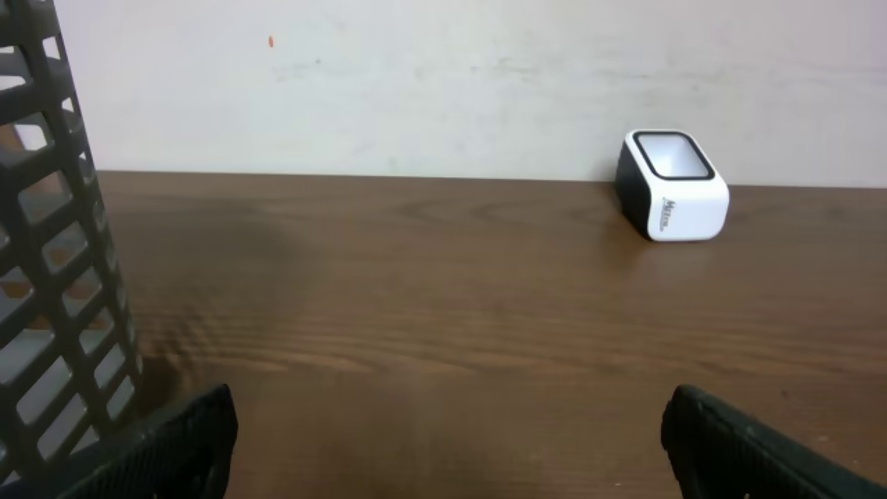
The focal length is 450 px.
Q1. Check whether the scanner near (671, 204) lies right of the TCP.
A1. Yep.

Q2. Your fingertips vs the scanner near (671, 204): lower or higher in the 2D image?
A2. Lower.

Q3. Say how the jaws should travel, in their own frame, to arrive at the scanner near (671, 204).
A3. 22.9 centimeters right, 8.7 centimeters down, 36.2 centimeters forward.

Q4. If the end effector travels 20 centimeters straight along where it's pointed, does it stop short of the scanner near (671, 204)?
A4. Yep.

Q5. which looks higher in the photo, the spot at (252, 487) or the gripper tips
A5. The gripper tips.

